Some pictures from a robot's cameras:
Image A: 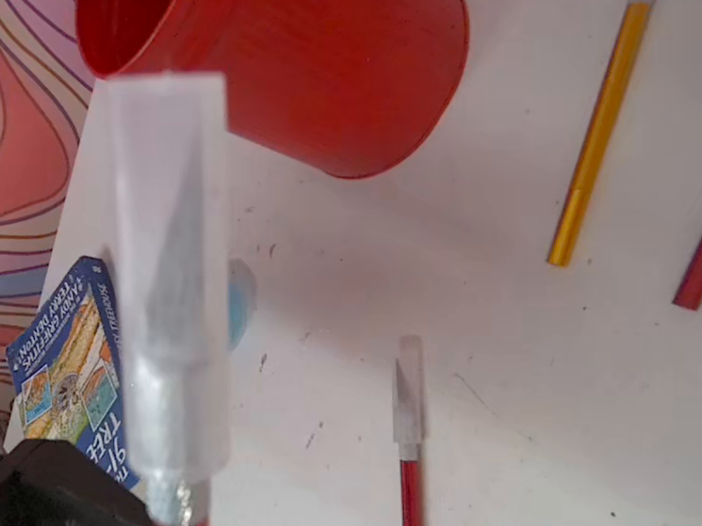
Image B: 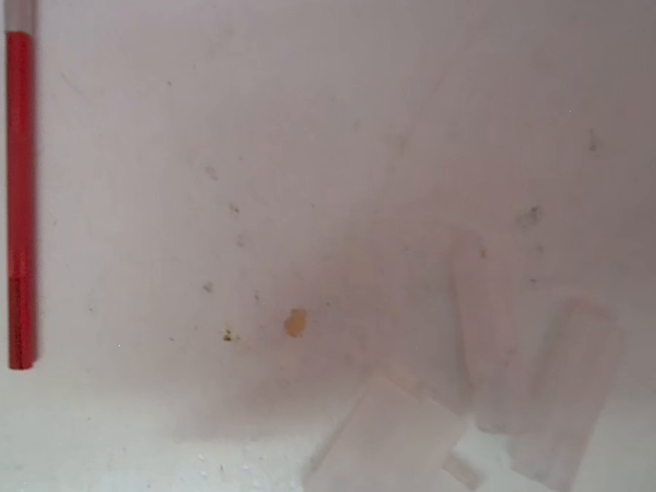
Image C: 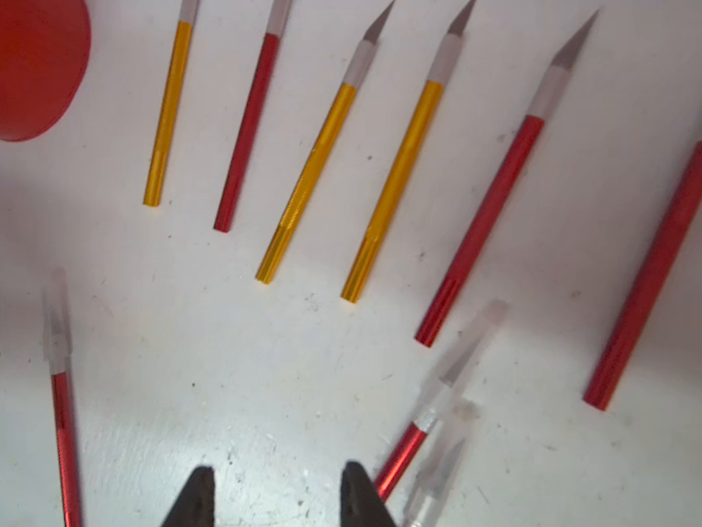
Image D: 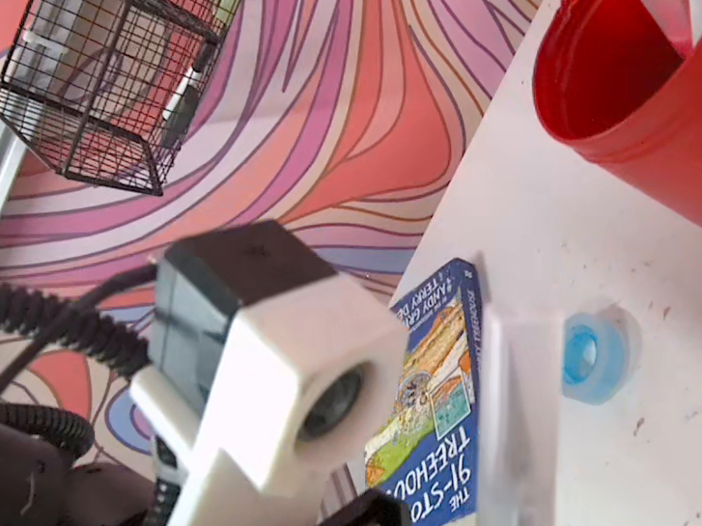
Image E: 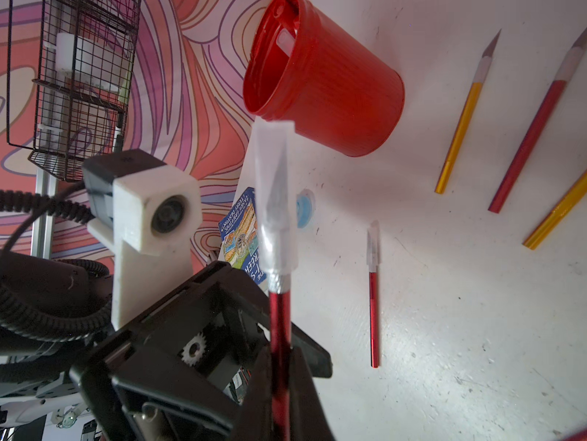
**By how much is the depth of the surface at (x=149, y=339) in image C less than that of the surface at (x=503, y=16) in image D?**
43.3 centimeters

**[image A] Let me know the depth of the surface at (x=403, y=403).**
around 31.8 centimeters

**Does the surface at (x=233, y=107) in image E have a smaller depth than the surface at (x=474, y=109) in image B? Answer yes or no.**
no

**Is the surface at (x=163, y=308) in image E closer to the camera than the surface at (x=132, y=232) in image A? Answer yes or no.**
no

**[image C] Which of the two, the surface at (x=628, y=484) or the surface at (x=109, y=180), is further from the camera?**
the surface at (x=109, y=180)

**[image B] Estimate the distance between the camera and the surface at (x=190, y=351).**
around 14.1 centimeters

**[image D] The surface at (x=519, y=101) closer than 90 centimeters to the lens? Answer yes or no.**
yes

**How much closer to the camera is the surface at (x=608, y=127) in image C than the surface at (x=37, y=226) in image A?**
44.4 centimeters

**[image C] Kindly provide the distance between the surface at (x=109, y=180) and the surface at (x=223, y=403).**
around 13.3 centimeters

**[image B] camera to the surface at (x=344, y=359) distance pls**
around 14.7 centimeters

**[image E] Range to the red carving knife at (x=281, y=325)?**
around 9.5 centimeters

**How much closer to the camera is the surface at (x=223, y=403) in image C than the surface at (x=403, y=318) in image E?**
4.6 centimeters

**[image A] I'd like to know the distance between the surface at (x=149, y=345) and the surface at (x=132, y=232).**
around 1.4 centimeters

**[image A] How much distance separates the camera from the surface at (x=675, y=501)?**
around 24.7 centimeters

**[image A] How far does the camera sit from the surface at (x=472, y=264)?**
around 31.0 centimeters

